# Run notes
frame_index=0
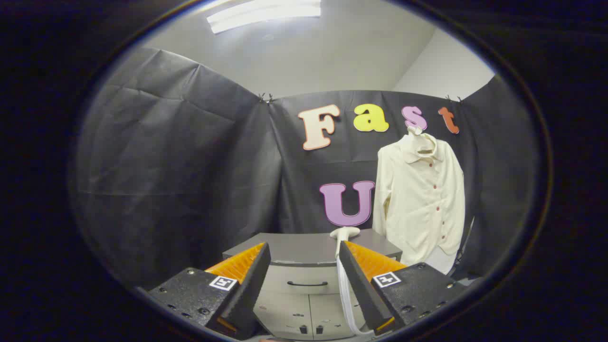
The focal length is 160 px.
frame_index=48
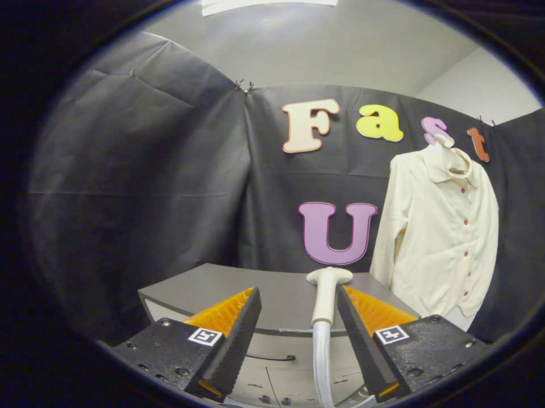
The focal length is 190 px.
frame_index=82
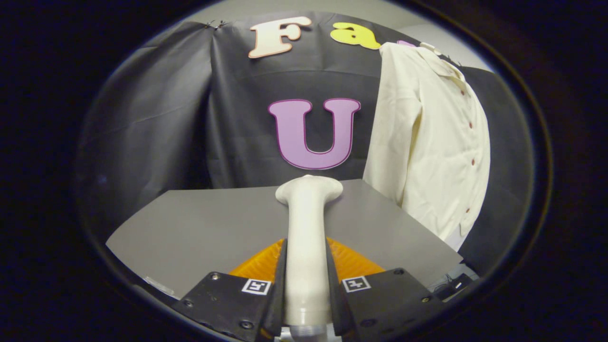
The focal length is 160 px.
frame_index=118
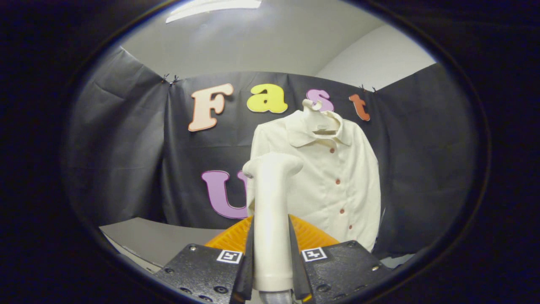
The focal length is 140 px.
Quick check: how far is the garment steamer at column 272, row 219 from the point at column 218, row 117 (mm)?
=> 721
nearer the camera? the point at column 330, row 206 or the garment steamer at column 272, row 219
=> garment steamer at column 272, row 219
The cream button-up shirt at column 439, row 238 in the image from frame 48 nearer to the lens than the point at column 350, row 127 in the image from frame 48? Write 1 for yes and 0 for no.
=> 1
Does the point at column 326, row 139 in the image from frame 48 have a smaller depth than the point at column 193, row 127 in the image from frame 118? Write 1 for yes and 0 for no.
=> 0
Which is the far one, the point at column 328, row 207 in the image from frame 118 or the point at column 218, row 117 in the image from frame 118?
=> point at column 218, row 117 in the image from frame 118
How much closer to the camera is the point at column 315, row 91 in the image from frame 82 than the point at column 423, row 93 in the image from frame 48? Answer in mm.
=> 1010
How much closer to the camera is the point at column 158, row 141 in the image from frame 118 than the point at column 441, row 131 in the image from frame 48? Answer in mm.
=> 106
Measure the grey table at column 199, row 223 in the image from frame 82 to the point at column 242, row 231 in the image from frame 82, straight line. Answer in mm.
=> 78
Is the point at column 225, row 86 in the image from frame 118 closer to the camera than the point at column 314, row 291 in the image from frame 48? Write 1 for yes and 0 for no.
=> 0
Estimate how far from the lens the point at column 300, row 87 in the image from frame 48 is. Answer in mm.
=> 830
